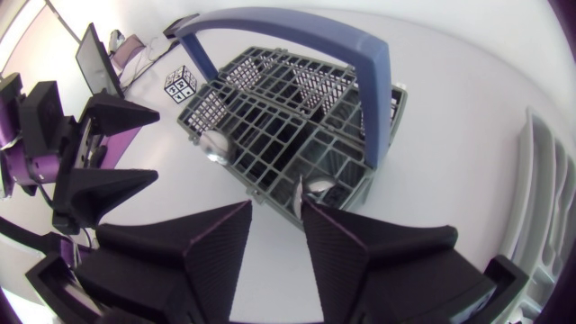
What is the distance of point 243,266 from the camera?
24.0cm

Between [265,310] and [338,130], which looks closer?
[338,130]

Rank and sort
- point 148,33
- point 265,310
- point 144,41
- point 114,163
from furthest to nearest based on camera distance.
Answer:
1. point 144,41
2. point 148,33
3. point 114,163
4. point 265,310

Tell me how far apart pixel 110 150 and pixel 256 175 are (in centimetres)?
65.4

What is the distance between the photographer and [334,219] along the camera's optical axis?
6.8 centimetres

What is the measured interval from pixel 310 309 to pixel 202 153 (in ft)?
1.009

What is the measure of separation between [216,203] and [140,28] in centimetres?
188.3

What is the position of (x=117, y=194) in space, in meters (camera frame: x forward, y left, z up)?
(0.119, 0.125, -0.033)

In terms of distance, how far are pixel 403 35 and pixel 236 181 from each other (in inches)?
18.72

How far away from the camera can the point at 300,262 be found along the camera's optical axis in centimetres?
22.4

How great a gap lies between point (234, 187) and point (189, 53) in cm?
20.0

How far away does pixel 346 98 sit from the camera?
0.172 m

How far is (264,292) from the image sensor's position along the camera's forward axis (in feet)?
0.709

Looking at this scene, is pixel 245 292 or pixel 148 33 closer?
pixel 245 292

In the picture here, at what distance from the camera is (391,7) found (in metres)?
0.384

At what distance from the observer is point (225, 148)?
0.164m

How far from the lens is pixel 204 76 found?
0.236 meters

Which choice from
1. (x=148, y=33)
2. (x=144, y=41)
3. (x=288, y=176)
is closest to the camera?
(x=288, y=176)

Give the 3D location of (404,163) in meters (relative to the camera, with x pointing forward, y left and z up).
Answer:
(0.239, -0.168, -0.016)

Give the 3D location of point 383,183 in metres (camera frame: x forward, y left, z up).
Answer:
(0.237, -0.133, -0.041)

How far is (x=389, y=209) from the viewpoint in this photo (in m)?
0.220

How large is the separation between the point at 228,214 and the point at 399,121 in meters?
0.150

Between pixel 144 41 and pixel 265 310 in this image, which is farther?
pixel 144 41
